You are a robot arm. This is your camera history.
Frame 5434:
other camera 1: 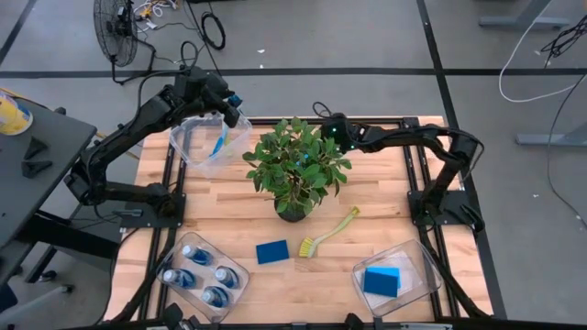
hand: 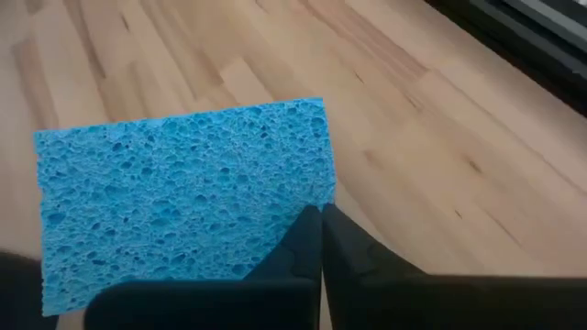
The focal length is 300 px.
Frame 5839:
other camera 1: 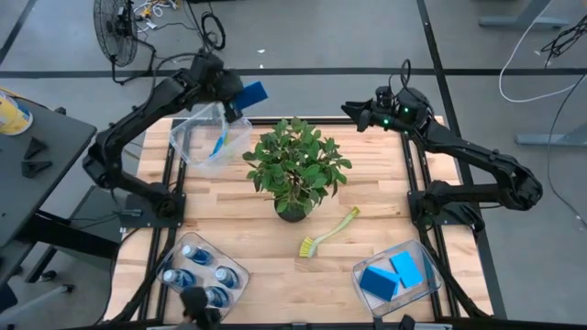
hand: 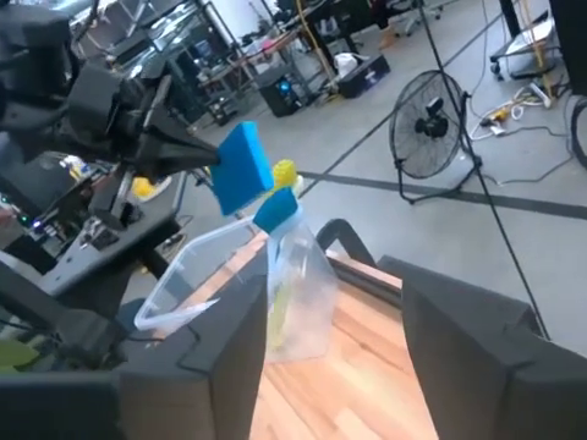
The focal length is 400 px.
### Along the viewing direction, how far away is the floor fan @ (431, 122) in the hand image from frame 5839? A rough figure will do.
78 inches

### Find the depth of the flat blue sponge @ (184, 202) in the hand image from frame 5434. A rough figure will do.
4 inches

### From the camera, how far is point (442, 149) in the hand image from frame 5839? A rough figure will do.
82 inches

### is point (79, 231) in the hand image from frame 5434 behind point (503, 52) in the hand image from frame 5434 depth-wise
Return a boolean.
False

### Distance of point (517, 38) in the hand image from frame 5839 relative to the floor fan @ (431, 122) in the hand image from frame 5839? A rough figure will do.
52 inches

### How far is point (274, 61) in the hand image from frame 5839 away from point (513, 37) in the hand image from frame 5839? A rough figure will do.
124 inches

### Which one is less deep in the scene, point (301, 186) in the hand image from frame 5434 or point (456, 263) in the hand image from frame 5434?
Point (301, 186) in the hand image from frame 5434

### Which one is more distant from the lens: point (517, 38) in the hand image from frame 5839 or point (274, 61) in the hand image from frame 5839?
Point (274, 61) in the hand image from frame 5839

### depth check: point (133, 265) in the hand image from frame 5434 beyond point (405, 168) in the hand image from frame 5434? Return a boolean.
False

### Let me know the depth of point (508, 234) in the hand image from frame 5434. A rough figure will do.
6 inches

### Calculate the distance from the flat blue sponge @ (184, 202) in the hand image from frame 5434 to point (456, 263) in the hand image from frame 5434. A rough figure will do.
5 inches

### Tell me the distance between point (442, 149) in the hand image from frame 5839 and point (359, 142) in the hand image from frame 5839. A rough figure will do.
48 inches

